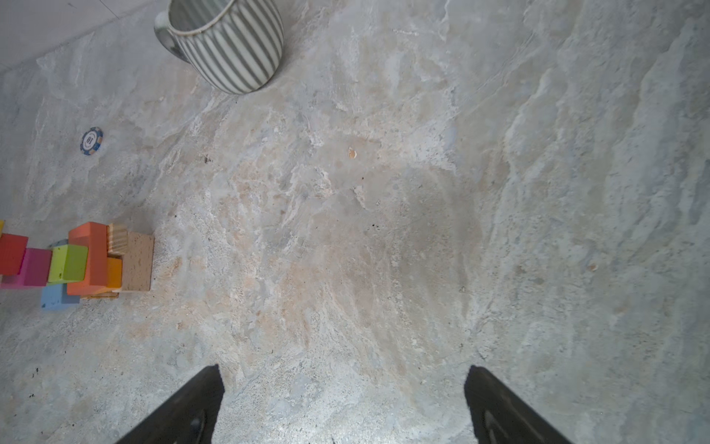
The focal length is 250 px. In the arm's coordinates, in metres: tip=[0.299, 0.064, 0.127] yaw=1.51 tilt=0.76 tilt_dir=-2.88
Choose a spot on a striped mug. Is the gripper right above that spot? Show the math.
Striped mug: pixel (225, 36)
Going straight down, the gripper lands at: (381, 341)
Error right in the image ≈ -0.115 m
Error up in the image ≈ 0.242 m
Image right, in the arm's axes = (cos(yaw), sin(yaw)) = (cos(1.51), sin(1.51)) = (0.061, 0.998)
Image up, in the arm's axes = (-sin(yaw), cos(yaw)) = (-0.998, 0.061)
Move = error right × image right + error up × image up = -0.115 × (0.061, 0.998) + 0.242 × (-0.998, 0.061) = (-0.249, -0.100) m
Target = tip + move = (0.299, 0.064) + (-0.249, -0.100) = (0.050, -0.036) m
Distance to move = √((-0.249)² + (-0.100)²) = 0.268 m
Lined up (within 0.02 m)? 0.268 ≥ 0.02, so no
